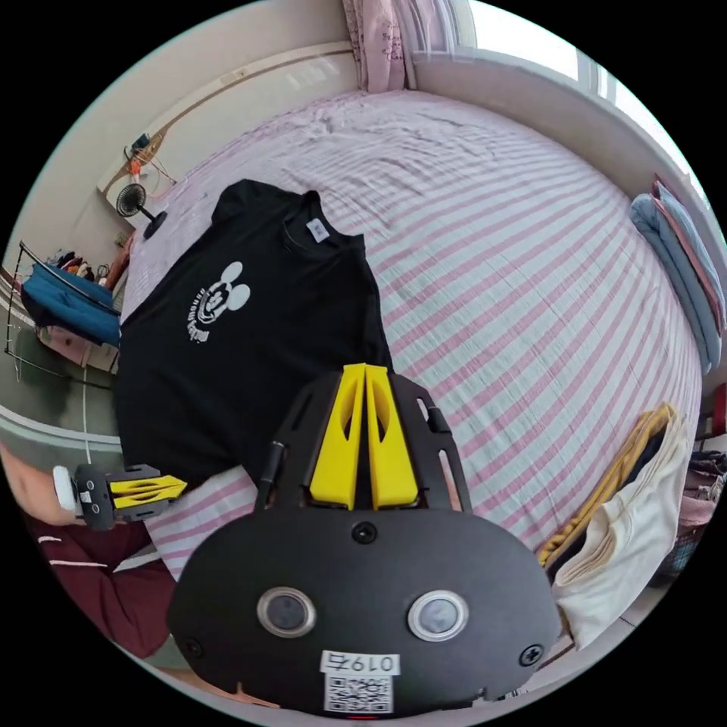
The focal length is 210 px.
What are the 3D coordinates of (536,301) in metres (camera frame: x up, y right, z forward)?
(0.104, 0.263, 0.255)

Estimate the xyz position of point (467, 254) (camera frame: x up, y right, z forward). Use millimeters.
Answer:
(184, 163, 290)

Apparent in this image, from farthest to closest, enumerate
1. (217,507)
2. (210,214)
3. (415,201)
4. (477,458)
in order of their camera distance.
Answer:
(210,214)
(415,201)
(217,507)
(477,458)

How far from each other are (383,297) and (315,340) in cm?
11.8

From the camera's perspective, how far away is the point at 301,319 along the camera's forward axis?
0.31 m

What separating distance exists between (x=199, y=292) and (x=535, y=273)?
0.68 metres

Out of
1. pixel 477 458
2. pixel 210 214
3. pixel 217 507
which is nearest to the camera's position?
pixel 477 458

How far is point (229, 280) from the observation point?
36.9 centimetres

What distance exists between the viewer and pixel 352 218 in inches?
13.78

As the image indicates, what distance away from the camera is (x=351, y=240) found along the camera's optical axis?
1.003 feet

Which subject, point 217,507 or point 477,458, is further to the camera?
point 217,507

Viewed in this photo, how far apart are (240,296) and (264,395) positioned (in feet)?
0.68

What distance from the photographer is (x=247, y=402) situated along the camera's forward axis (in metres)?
0.29

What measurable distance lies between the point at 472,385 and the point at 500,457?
10.1 cm

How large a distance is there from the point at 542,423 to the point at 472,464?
0.372 ft

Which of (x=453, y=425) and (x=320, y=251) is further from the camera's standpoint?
(x=320, y=251)

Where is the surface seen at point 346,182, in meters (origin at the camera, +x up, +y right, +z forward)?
(0.444, -0.048, 0.389)

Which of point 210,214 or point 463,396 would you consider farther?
point 210,214

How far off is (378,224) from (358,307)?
0.18m

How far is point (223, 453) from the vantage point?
0.901ft

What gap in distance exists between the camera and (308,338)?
0.984 ft

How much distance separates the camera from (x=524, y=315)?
255 millimetres

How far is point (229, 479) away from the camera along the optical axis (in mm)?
284
